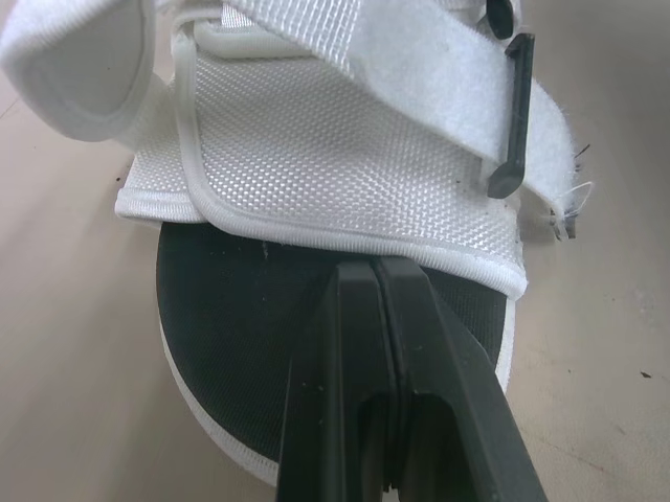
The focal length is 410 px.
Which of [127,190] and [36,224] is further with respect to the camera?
[36,224]

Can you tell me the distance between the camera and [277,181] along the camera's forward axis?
93 mm

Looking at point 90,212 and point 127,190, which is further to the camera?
point 90,212

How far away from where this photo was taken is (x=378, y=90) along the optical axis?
7.2 cm

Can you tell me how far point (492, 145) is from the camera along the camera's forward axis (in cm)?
8.1

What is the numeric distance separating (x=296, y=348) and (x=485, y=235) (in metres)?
0.052

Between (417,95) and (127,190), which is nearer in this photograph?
(417,95)

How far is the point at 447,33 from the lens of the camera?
7.5 centimetres

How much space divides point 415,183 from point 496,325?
37mm

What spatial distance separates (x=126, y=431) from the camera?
0.358 feet

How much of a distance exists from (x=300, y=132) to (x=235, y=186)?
0.020 metres

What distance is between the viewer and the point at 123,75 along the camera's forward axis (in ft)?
0.322

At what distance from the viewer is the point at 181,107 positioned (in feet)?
0.350

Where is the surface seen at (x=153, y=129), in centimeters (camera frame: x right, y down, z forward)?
(-5.0, -3.4, 11.2)

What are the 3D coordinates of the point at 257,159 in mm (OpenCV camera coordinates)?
(-19, -22, 96)

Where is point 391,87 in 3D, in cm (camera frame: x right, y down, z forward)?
(0.9, -2.9, 7.2)

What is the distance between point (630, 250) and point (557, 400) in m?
0.047

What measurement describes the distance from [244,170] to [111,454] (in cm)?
8.2

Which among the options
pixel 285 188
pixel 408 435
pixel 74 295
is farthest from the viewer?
pixel 74 295

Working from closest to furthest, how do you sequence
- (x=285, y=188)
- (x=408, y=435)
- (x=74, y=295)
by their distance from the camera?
(x=408, y=435) < (x=285, y=188) < (x=74, y=295)

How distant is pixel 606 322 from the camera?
103mm

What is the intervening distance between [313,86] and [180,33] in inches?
1.60

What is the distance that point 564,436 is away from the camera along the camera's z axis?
0.297 feet
